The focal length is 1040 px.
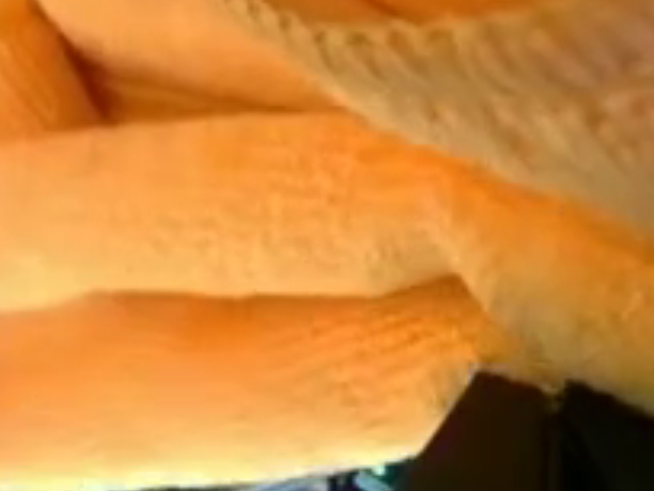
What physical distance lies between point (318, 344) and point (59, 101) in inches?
2.01

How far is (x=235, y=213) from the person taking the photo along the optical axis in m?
0.112

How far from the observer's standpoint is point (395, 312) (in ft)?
0.358

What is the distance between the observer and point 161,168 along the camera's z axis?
119 mm

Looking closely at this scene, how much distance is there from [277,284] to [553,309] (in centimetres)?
3.6

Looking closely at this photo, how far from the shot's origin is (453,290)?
0.104 m

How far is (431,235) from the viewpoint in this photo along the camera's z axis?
0.097 meters

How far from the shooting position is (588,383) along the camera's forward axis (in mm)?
88

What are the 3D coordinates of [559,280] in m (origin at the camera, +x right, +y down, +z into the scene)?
(0.020, 0.003, 0.088)

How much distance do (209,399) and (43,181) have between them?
0.034 meters

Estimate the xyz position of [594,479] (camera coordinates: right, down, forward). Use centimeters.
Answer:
(2.1, 1.8, 7.9)

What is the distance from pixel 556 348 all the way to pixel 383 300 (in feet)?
0.084

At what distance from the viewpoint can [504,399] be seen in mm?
85

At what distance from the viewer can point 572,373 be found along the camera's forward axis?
8.9 centimetres

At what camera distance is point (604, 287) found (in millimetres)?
86

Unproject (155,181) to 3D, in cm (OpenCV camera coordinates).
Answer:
(-1.9, -0.7, 12.0)
